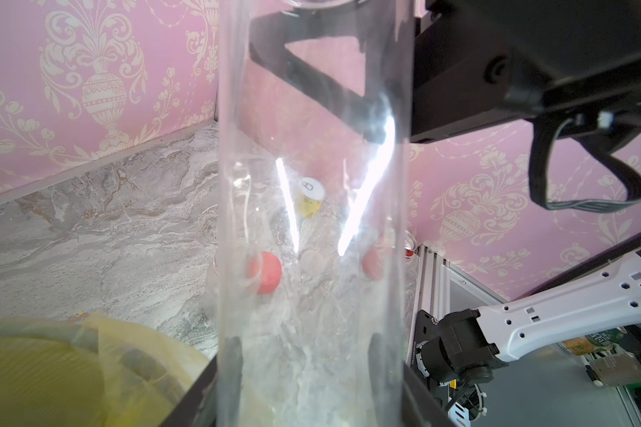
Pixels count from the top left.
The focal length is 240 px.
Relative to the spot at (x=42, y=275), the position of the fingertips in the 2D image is lower.
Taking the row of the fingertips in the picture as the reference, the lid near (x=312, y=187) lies above it.
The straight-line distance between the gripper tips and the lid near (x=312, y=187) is 6 cm.
